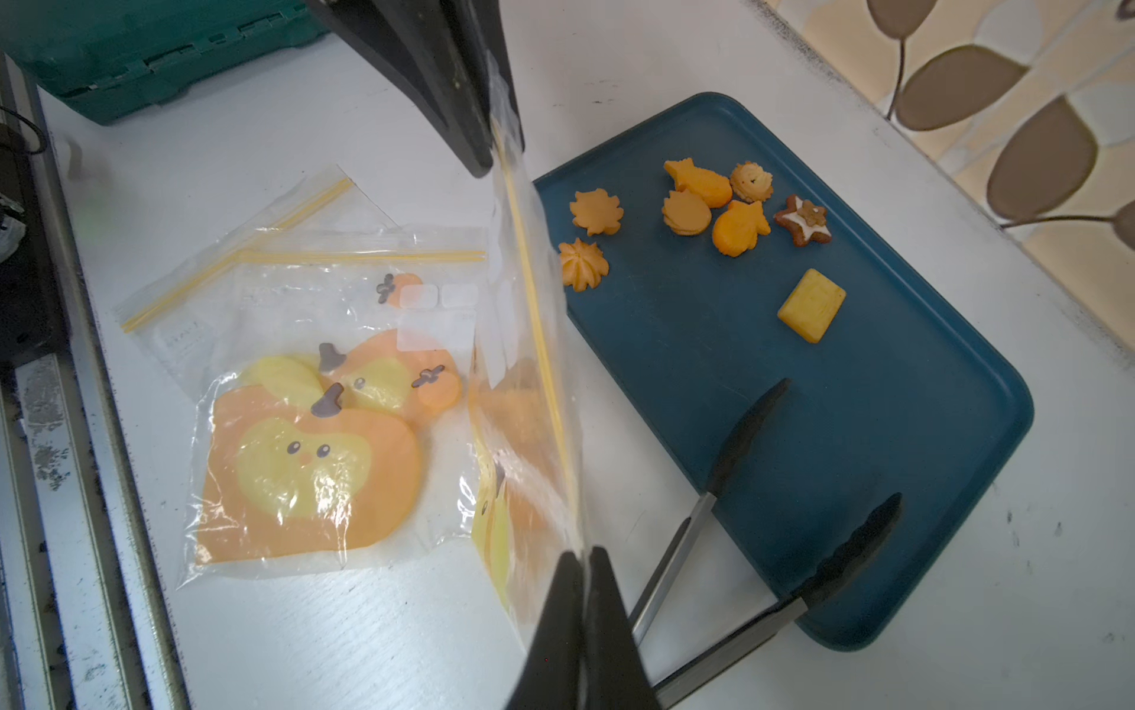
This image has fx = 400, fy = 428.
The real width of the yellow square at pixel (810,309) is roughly 1.4 inches.
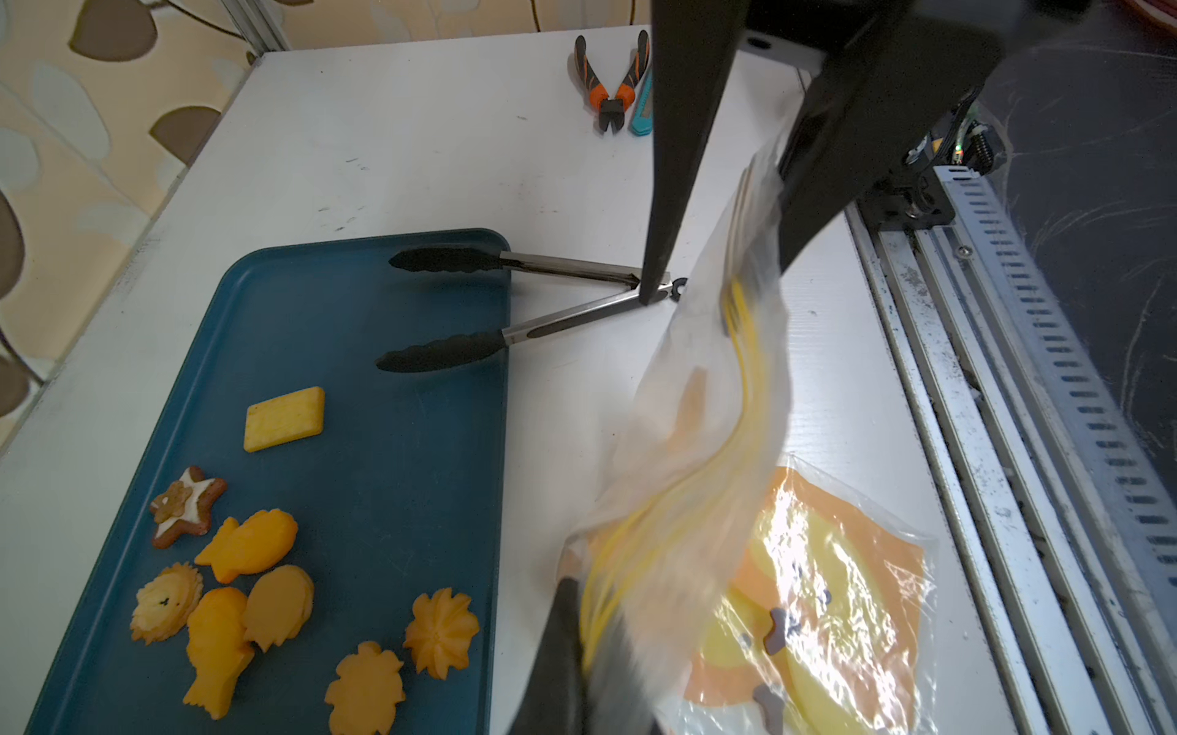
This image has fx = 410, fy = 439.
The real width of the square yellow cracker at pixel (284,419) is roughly 1.4 inches.
